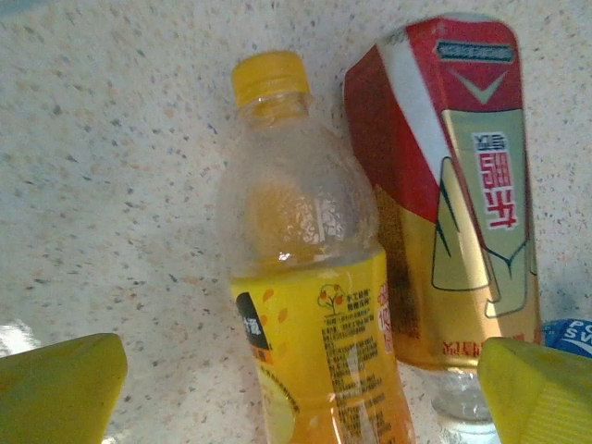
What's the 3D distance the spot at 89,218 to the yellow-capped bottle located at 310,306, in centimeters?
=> 10.3
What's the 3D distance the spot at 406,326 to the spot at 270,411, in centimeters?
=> 6.5
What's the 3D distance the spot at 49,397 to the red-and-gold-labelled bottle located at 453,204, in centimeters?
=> 13.1
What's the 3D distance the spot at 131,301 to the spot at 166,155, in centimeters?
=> 6.6
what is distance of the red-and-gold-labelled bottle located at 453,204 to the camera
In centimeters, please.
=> 13.4
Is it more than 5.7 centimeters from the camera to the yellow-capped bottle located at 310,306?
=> yes
